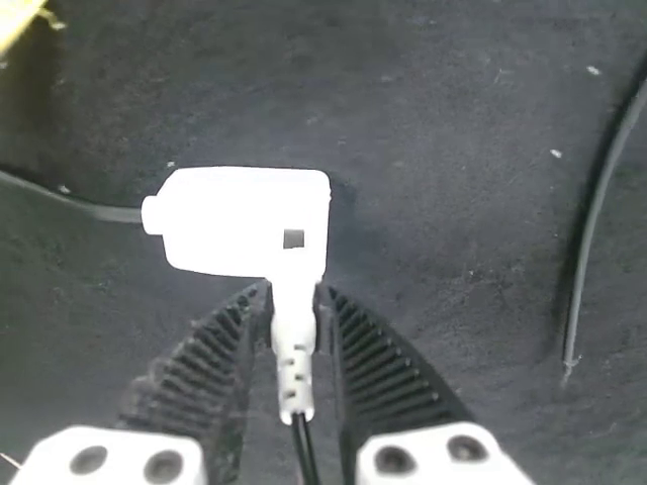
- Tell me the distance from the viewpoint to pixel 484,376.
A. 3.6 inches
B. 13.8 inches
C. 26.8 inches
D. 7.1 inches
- D
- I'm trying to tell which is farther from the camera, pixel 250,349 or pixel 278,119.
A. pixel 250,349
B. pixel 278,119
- B
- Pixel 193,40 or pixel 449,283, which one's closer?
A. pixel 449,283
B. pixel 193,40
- B
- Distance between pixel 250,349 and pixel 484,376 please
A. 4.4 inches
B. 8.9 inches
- A
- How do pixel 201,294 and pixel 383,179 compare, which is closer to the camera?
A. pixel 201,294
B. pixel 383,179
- B
